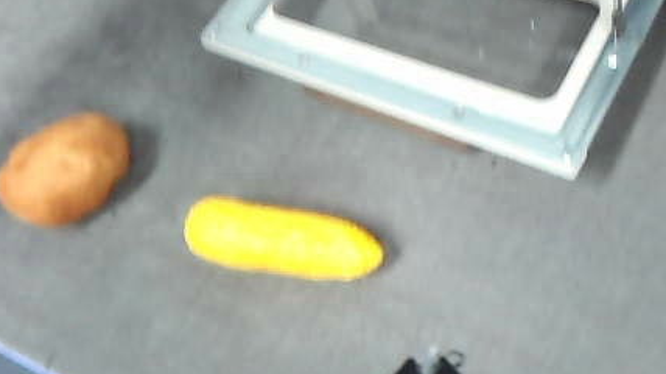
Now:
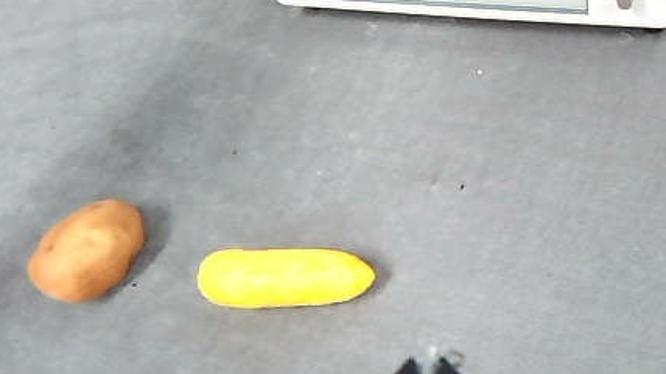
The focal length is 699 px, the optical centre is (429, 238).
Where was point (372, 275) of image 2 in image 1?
[380, 254]
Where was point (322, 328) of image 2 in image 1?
[318, 301]
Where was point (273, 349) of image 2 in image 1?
[261, 316]
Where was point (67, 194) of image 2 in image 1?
[47, 91]
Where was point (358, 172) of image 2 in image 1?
[379, 124]
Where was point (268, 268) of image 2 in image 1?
[265, 230]
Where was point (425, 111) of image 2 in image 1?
[464, 63]
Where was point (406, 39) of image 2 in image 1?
out of view
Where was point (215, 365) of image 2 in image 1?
[196, 323]
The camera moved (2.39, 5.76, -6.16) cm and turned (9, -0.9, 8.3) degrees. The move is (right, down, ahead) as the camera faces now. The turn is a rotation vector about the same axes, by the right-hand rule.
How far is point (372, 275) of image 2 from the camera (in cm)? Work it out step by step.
Same point in image 1: (380, 254)
Lens distortion: small
Without the rotation = (380, 254) rotated by (-9, 0.9, -8.3) degrees = (401, 371)
Parallax in y = 371 - 275 = 96 px
Pixels from centre = 371 - 238 = 133 px
Depth = (focal length * move down - pixels from centre * move ahead) / parallax = (699 * 5.76 - 133 * (-6.16)) / 96 = (4026.24 - (-819.28)) / 96 = 4845.52 / 96 = 50.5 cm
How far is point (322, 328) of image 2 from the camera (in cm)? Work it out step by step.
Same point in image 1: (318, 301)
Lens distortion: small
Without the rotation = (318, 301) rotated by (-9, 0.9, -8.3) degrees = (345, 429)
Parallax in y = 429 - 328 = 101 px
Pixels from centre = 429 - 238 = 191 px
Depth = (focal length * move down - pixels from centre * move ahead) / parallax = (699 * 5.76 - 191 * (-6.16)) / 101 = (4026.24 - (-1176.56)) / 101 = 5202.8 / 101 = 51.5 cm
